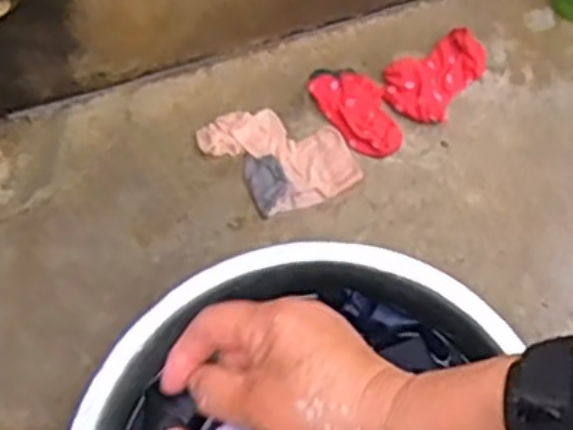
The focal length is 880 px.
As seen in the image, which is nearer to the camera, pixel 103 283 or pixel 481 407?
pixel 481 407

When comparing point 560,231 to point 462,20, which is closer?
point 560,231

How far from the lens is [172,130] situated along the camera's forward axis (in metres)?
0.815

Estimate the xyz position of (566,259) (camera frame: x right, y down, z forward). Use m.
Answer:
(0.242, 0.038, 0.746)

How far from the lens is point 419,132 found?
2.622 feet

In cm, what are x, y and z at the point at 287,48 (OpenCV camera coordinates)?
(0.2, -15.9, 84.0)

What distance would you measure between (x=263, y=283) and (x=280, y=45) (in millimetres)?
278

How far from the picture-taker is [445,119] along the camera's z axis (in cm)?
80.1

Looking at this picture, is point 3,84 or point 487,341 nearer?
point 487,341

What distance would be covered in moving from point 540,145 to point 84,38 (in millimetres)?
416

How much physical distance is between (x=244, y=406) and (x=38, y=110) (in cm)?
50.1

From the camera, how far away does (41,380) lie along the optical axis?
29.21 inches

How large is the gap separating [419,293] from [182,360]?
0.259 m

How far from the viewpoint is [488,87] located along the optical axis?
81.8 centimetres

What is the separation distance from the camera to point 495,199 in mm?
769

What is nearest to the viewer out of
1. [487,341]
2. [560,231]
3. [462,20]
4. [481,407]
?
[481,407]

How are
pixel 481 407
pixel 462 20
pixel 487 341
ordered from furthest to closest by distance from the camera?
pixel 462 20
pixel 487 341
pixel 481 407

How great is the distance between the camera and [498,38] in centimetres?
83.5

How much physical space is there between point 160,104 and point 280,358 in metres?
0.466

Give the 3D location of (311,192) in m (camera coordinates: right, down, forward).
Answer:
(0.022, -0.020, 0.785)

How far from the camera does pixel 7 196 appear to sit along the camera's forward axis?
800mm

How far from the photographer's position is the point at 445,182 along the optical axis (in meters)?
0.779

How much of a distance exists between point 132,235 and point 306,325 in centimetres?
40.1
